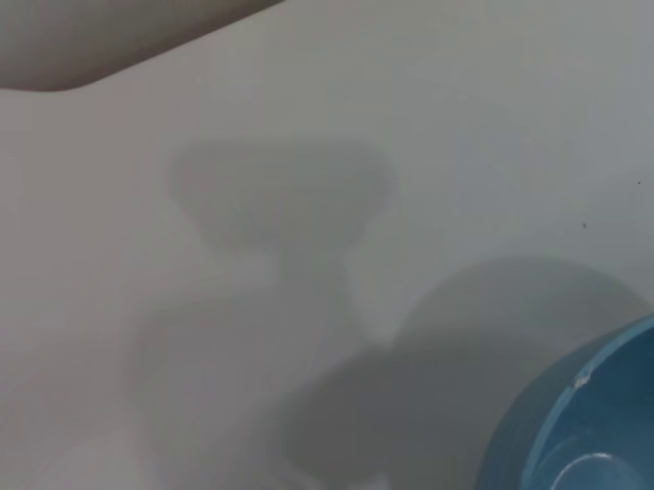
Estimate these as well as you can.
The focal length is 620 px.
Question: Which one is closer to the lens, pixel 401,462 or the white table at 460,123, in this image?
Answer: pixel 401,462

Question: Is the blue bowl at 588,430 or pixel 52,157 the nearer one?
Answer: the blue bowl at 588,430

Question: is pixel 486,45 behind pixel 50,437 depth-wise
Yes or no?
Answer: yes

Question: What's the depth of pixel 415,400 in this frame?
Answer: 10.8 inches

